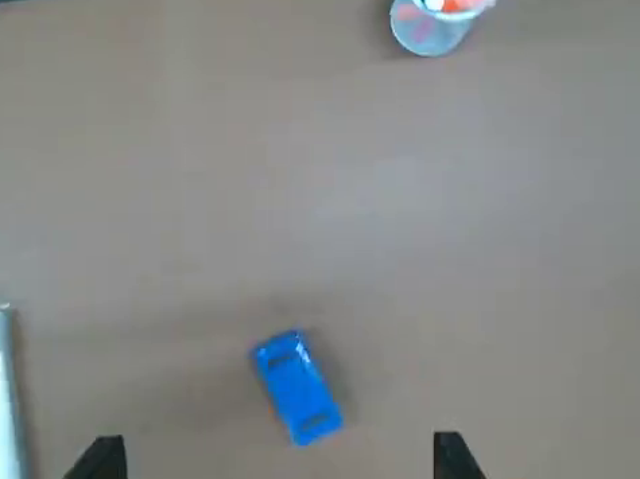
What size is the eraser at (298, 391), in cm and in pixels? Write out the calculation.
Physical span ≈ 11.1 cm
Endpoints: (272, 338), (321, 437)
Span in the image = √((321 - 272)² + (437 - 338)²) = 110 px
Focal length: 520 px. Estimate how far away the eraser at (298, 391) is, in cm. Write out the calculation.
Distance from the camera = focal length × physical span / span in the image = 520 × 11.1 / 110 = 52.5 cm
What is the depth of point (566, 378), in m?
0.550
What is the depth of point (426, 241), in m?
0.552
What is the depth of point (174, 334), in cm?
56.1
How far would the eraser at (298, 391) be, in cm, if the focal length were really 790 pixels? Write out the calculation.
Distance from the camera = focal length × physical span / span in the image = 790 × 11.1 / 110 = 79.7 cm
